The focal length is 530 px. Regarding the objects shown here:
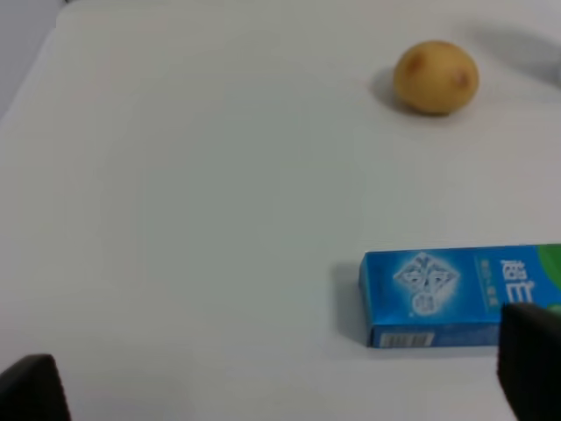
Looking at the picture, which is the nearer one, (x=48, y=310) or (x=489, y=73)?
(x=48, y=310)

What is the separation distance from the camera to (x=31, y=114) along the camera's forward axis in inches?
20.92

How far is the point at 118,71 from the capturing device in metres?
0.57

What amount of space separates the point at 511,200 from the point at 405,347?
16.3 cm

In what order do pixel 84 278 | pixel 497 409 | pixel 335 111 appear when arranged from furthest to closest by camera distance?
1. pixel 335 111
2. pixel 84 278
3. pixel 497 409

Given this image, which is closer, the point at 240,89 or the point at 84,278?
the point at 84,278

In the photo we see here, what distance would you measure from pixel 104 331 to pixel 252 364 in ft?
0.36

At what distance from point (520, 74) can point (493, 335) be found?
30.1 centimetres

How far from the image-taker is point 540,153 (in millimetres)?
464

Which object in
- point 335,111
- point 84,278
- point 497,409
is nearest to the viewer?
point 497,409

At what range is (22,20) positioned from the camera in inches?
22.19

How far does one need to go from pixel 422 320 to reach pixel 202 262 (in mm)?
172

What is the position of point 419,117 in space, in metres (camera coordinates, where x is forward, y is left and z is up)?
(0.499, -0.130, 0.083)

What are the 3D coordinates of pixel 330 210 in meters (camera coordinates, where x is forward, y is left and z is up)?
(0.438, -0.041, -0.002)

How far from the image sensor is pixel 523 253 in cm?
35.0

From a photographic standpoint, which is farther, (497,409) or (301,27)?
(301,27)

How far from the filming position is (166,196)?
45.7 cm

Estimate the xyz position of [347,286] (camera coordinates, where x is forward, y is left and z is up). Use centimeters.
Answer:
(39.3, -5.0, -5.8)

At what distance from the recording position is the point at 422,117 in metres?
0.50

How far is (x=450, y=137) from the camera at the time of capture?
48.2cm

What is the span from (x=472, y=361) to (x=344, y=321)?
8.7 cm

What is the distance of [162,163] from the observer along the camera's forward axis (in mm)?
481

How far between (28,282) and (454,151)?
36.6 centimetres
